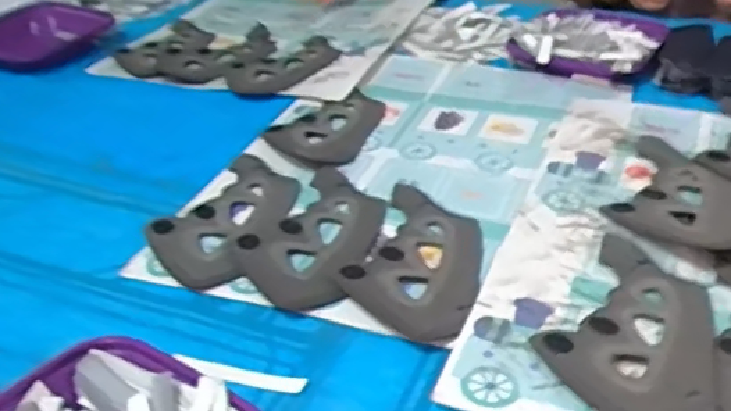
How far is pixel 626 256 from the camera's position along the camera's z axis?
66.3cm

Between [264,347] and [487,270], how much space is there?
198mm

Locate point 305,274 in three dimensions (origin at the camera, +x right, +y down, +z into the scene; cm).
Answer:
(-5.2, 5.9, 66.2)

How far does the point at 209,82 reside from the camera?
0.986 meters

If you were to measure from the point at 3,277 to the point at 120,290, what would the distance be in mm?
111

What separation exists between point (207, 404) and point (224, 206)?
29.1 cm

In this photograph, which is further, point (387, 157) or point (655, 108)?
point (655, 108)

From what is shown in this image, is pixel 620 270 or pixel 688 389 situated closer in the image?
pixel 688 389

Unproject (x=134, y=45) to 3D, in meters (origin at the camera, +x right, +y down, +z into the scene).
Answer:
(-0.336, -0.233, 1.128)

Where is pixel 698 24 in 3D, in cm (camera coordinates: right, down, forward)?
(45.0, -24.5, 104.9)

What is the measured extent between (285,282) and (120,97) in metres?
0.426

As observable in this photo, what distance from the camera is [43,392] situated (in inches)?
20.59

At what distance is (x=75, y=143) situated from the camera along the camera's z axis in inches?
33.95

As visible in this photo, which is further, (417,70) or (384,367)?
(417,70)

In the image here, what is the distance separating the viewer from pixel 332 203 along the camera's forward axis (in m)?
0.758

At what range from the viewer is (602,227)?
706 mm

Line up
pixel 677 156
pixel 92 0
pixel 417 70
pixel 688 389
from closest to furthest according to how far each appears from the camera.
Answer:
pixel 688 389, pixel 677 156, pixel 417 70, pixel 92 0

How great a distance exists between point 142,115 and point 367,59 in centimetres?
31.1

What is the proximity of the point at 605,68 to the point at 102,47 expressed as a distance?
2.262ft

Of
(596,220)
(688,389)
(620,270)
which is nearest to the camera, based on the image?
(688,389)

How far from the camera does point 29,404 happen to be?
20.16 inches

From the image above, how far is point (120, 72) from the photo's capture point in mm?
1009

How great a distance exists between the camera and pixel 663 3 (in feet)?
3.958
